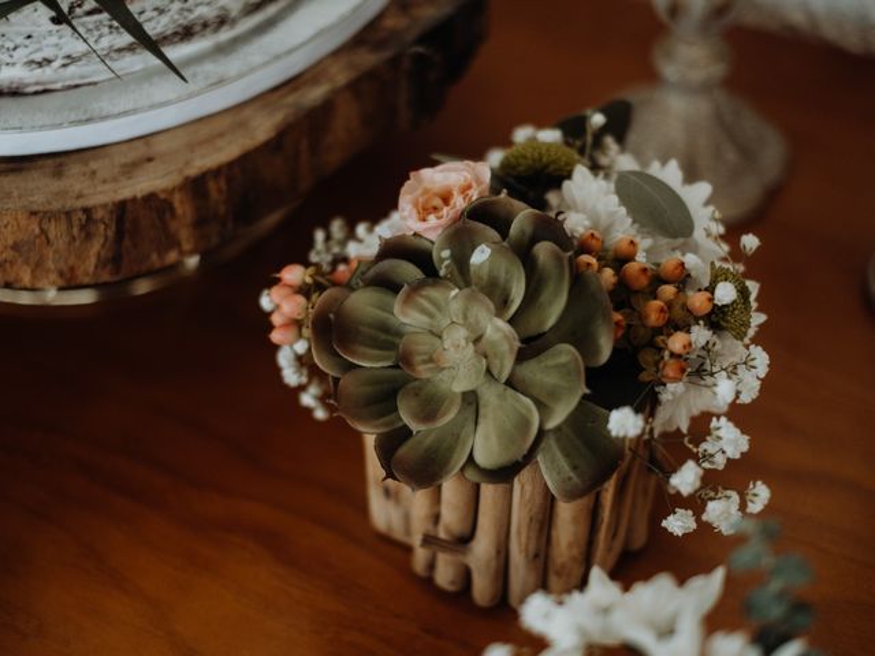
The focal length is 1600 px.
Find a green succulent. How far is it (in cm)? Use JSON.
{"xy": [475, 351], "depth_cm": 53.5}
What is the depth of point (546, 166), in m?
0.602
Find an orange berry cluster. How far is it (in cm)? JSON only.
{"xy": [645, 304], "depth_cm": 55.0}
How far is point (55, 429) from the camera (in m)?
0.702
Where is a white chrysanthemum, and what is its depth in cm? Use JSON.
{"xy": [695, 211], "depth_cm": 59.9}
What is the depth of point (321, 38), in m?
0.667
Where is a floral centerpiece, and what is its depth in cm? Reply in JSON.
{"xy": [536, 327], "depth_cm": 53.9}
